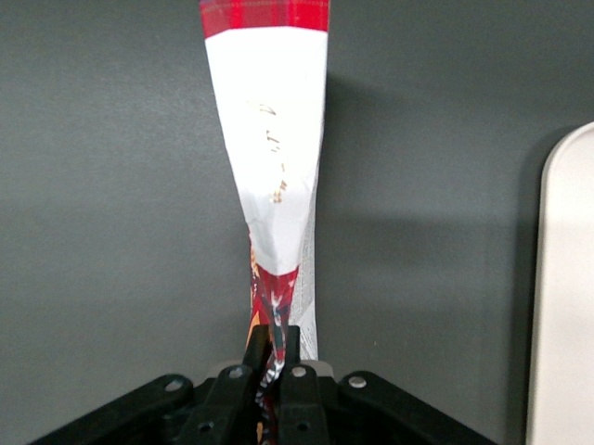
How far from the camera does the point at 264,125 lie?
0.110 m

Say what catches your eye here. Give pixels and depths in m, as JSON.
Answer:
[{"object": "red-and-white cookie box", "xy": [277, 167], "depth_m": 0.112}]

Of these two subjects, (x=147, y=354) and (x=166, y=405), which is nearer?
(x=166, y=405)

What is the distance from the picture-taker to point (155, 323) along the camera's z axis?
239 mm

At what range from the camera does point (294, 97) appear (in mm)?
111

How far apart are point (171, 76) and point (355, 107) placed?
4.52 inches

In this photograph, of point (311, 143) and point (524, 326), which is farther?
point (524, 326)

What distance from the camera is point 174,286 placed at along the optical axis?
0.236m

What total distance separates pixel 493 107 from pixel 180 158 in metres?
0.197

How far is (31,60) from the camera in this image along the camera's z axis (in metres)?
0.218

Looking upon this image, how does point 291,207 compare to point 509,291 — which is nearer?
point 291,207

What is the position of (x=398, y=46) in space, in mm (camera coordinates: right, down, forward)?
(60, -110, 217)

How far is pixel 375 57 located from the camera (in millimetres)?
218

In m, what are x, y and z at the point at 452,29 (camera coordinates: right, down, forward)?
(0.092, -0.120, 0.216)

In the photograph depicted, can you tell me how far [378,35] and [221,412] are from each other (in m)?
0.217

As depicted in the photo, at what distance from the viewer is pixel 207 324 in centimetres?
23.9

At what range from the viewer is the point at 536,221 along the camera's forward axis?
0.757 ft

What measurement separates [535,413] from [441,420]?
0.690ft
